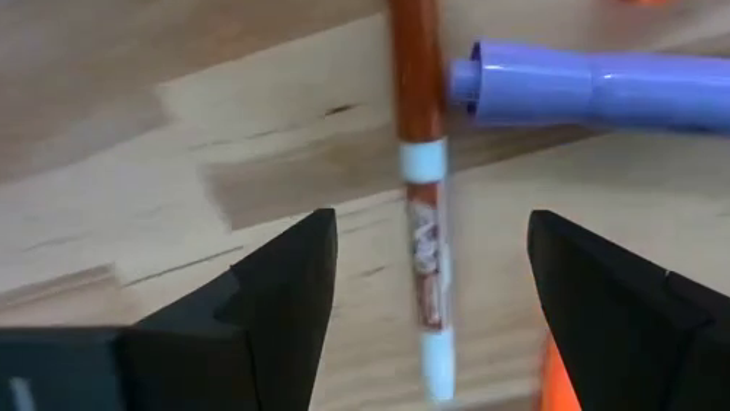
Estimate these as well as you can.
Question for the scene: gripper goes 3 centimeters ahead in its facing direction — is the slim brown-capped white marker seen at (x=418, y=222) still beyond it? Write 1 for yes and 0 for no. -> 0
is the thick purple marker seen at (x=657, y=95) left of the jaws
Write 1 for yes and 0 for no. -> 0
